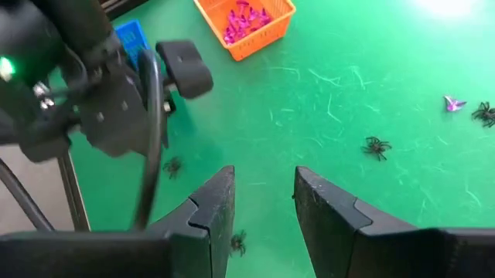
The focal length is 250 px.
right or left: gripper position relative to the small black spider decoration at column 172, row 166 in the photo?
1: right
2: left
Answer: 1
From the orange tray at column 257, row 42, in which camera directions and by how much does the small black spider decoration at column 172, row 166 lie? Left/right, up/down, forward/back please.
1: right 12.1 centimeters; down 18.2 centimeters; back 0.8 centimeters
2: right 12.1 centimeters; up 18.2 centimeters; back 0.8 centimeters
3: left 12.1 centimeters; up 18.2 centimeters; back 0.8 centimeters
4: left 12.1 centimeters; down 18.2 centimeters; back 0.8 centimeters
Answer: 4
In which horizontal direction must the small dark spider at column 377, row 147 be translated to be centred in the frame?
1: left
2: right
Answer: 1
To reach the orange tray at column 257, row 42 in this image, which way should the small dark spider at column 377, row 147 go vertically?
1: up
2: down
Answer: 1
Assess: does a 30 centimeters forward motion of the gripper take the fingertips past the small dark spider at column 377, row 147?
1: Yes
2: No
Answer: 1
